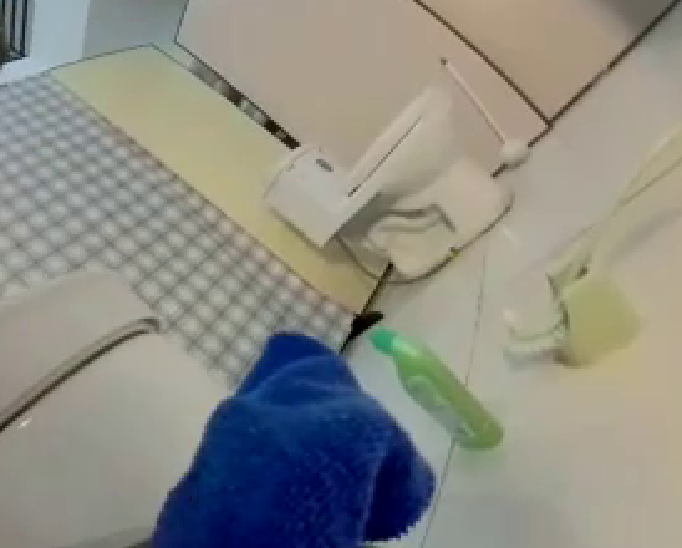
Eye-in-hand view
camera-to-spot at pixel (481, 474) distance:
47.6 cm
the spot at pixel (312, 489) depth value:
6.7 cm
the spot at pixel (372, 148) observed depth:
122.2 cm
